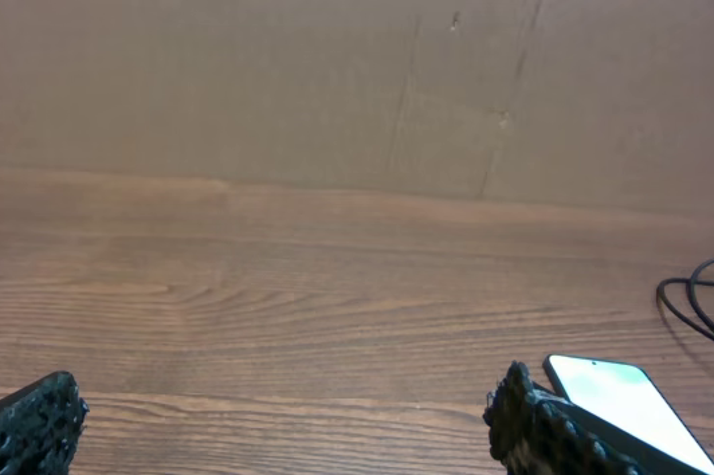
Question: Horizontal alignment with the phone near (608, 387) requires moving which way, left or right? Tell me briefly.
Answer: Looks like right.

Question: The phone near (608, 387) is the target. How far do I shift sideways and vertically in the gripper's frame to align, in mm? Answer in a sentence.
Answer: Move 235 millimetres to the right and 167 millimetres down.

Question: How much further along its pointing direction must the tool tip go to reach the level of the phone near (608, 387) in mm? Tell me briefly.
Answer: Around 172 millimetres to go.

